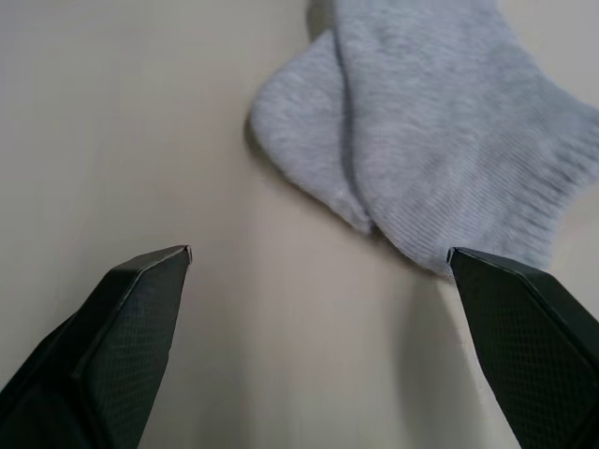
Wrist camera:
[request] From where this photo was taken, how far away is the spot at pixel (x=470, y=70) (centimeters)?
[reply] 15.2
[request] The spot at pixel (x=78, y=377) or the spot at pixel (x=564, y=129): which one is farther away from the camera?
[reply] spot at pixel (x=564, y=129)
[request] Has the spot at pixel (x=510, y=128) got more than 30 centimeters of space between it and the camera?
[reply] nope
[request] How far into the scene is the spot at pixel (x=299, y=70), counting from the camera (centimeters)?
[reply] 14.5
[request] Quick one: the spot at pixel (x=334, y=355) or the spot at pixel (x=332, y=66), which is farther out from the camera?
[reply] spot at pixel (x=332, y=66)
